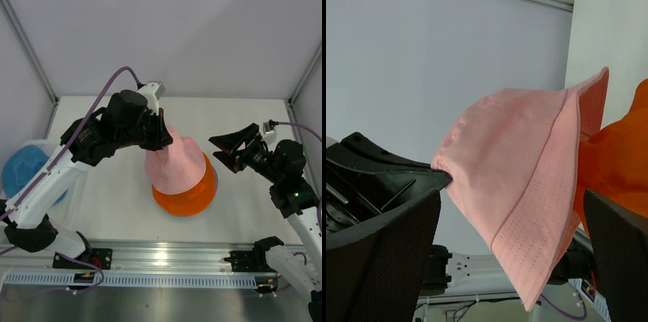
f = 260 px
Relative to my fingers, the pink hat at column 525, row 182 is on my right.
